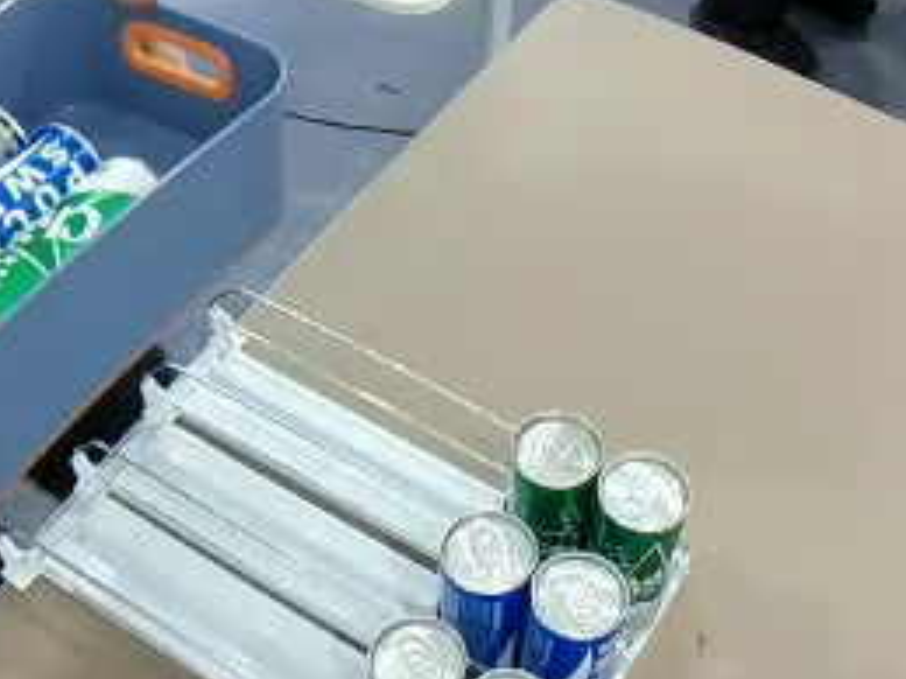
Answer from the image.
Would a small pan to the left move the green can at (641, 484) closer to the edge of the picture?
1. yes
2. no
1. yes
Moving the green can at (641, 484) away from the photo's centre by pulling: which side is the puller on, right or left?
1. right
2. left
1. right
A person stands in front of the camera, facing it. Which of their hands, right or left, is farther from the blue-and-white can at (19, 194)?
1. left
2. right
1. left
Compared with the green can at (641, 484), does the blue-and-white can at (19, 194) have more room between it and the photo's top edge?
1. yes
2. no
2. no
